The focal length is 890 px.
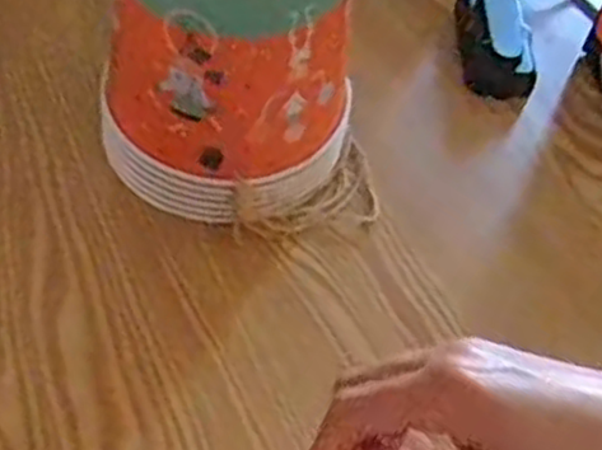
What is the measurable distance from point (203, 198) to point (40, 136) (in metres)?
0.12

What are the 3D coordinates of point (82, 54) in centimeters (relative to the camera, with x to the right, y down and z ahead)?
(-16.1, -12.6, 64.2)

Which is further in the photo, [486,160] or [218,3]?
[486,160]

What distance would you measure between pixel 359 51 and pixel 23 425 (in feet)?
1.16

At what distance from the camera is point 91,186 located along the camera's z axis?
57.1cm

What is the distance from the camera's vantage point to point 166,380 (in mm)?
502

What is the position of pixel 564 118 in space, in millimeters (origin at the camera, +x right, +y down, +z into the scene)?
(188, -77, 656)

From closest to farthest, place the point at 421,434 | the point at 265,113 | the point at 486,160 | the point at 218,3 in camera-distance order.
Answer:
the point at 421,434 → the point at 218,3 → the point at 265,113 → the point at 486,160

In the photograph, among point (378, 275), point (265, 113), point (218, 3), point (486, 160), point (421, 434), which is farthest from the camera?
point (486, 160)

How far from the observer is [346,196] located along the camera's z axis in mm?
591

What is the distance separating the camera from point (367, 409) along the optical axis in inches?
13.45

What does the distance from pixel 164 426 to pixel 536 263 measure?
0.855 feet

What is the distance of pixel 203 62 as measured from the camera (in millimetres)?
474

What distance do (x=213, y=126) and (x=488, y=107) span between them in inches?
9.61

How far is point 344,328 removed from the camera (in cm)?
53.3

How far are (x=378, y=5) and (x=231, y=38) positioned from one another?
0.27 m

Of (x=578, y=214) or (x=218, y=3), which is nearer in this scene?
(x=218, y=3)

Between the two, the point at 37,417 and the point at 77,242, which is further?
the point at 77,242

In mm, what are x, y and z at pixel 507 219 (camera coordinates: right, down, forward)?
(137, -4, 610)

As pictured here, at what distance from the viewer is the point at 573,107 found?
2.167 ft

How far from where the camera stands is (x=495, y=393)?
0.33 meters

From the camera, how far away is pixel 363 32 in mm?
671

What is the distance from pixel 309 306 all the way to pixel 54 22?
1.002 feet
